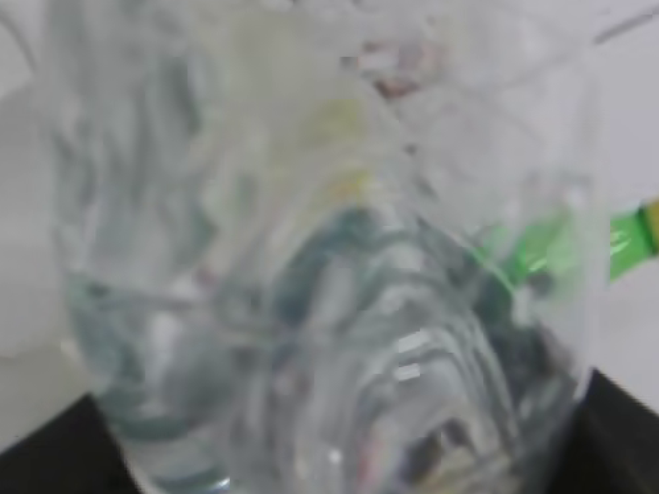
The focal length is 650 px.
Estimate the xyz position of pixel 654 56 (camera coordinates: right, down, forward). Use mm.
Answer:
(212, -125, 413)

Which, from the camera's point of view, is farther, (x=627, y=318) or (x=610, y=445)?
(x=627, y=318)

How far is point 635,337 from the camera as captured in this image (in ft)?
1.338

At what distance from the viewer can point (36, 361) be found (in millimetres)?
239

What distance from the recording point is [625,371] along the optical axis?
1.344ft

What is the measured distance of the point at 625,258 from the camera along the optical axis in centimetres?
34.8

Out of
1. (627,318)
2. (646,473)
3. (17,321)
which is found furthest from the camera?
(627,318)

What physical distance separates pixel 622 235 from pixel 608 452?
0.308 metres

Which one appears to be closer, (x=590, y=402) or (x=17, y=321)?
(x=590, y=402)

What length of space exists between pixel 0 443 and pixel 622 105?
39.5 centimetres

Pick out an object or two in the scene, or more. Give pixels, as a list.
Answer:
- bottle [332, 274]

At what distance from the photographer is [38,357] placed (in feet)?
0.790

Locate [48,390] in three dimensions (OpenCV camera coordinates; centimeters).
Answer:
(-10.0, 5.1, 24.0)

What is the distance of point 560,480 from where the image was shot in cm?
7.9

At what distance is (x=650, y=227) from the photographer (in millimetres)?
341

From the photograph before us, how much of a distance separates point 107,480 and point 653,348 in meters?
0.402

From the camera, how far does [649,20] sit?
41.6 centimetres
